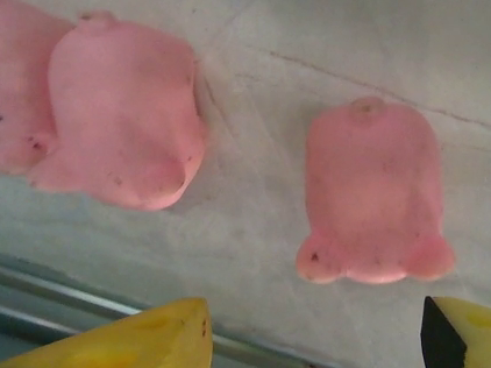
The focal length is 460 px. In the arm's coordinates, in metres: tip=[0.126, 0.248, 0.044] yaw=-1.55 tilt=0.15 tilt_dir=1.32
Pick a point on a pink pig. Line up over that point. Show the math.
Pink pig: at (375, 199)
Spot straight below the gripper: (320, 293)
Gap right in the image ≈ 0.010 m
Gap up in the image ≈ 0.022 m
Image right, in the arm's axes = (cos(yaw), sin(yaw)) = (cos(-1.55), sin(-1.55)) = (0.021, -1.000)
Image up, in the arm's axes = (-sin(yaw), cos(yaw)) = (1.000, 0.021)
Move = gap right × image right + gap up × image up = 0.010 × (0.021, -1.000) + 0.022 × (1.000, 0.021) = (0.022, -0.010) m
Goal = tip + move = (0.126, 0.248) + (0.022, -0.010) = (0.148, 0.238) m
Distance to move = √(0.022² + (-0.010)²) = 0.024 m
Already lined up (within 0.02 m)? 0.024 ≥ 0.02, so no
